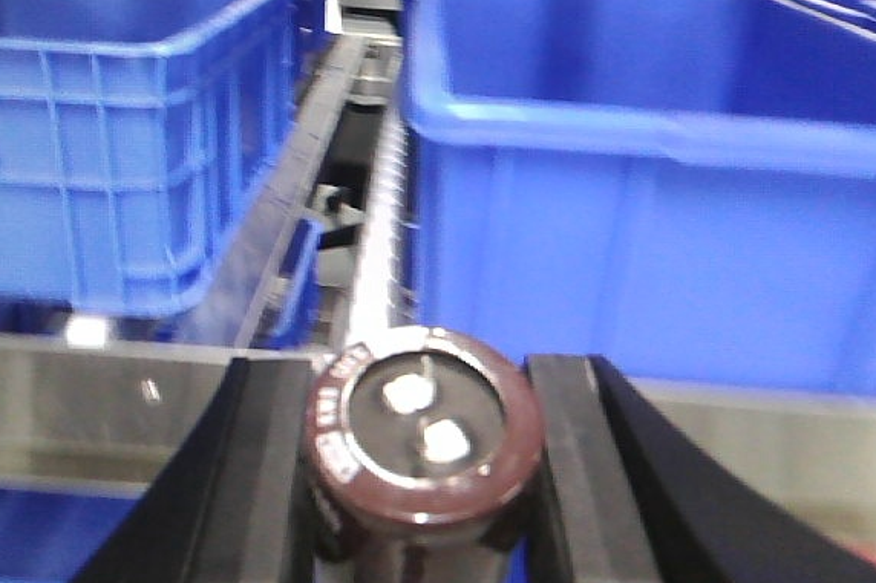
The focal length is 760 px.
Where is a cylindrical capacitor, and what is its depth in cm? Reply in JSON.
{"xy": [424, 426], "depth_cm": 9.1}
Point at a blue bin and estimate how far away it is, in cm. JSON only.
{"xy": [112, 97], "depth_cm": 39.9}
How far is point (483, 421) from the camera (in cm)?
9.2
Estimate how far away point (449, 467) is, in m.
0.09
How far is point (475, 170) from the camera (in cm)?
36.6
